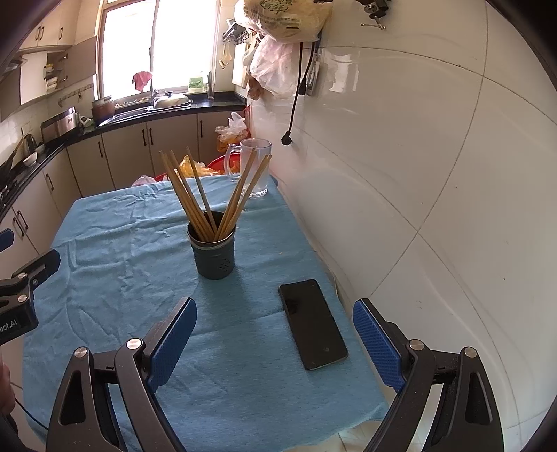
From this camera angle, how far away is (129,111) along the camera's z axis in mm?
1269

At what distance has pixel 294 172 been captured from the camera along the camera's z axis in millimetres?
761

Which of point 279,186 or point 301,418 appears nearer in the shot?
point 301,418

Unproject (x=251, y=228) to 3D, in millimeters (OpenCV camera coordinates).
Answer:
(-53, -28, 496)

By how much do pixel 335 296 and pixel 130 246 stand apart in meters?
0.454

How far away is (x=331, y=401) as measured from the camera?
9.71 inches

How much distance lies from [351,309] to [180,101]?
167.9 cm

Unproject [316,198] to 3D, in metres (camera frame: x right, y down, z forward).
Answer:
(0.130, -0.132, 0.648)

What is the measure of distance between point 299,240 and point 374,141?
277 mm

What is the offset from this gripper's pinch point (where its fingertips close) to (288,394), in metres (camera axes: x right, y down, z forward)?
(0.019, 0.189, 0.124)

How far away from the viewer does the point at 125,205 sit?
50.2 cm

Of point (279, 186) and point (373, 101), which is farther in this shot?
point (279, 186)

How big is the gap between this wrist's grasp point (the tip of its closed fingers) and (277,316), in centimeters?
23.7

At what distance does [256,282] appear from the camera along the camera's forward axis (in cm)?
39.3

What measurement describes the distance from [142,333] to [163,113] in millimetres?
1418

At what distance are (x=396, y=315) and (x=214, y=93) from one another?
6.593 ft

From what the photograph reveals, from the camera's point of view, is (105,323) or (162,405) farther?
(105,323)

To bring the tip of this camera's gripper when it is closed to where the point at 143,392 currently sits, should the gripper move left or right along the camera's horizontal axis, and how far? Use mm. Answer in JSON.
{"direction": "left", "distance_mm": 43}

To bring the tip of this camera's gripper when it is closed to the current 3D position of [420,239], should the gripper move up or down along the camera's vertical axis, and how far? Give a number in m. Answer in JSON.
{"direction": "up", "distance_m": 0.039}

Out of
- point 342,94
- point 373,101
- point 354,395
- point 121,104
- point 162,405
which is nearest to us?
point 162,405

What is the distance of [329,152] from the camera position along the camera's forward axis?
1.746 feet

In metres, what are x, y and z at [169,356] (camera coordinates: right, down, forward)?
(-0.045, 0.050, 0.075)

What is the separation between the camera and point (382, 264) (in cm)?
42.0

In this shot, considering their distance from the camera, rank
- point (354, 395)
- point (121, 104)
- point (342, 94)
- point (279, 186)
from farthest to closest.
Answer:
1. point (121, 104)
2. point (279, 186)
3. point (342, 94)
4. point (354, 395)

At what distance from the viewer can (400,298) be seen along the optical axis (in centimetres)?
37.2

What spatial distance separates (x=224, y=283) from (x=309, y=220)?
42.2 cm

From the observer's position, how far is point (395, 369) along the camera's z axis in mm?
63
